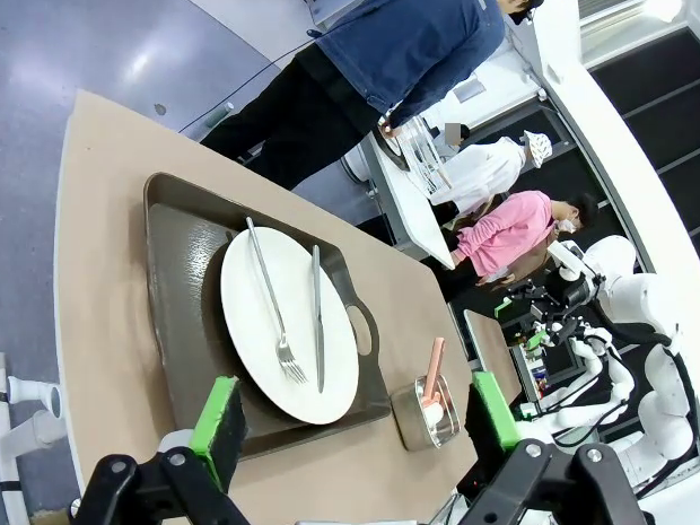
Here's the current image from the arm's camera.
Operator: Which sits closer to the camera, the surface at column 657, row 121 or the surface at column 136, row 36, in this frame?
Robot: surface at column 136, row 36
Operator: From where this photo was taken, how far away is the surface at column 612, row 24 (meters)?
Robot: 3.31
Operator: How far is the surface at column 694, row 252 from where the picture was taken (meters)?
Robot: 3.04
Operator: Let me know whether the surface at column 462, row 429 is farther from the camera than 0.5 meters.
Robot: Yes
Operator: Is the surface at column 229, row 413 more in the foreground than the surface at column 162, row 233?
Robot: Yes
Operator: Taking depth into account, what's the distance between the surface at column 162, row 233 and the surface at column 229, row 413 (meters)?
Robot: 0.31
